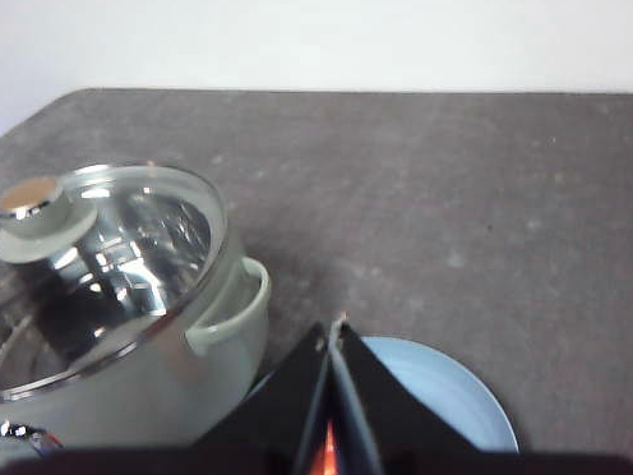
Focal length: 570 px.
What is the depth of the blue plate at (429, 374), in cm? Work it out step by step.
True size ≈ 12.1 cm
Opposite edges: (384, 337), (517, 444)
Apparent size = √((517 − 384)² + (444 − 337)²) = 171 px
Distance from the camera = focal length × true size ÷ apparent size = 570 × 12.1 ÷ 171 = 40.3 cm
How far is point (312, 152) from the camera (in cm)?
73.2
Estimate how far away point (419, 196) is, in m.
0.62
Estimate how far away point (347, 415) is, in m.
0.10
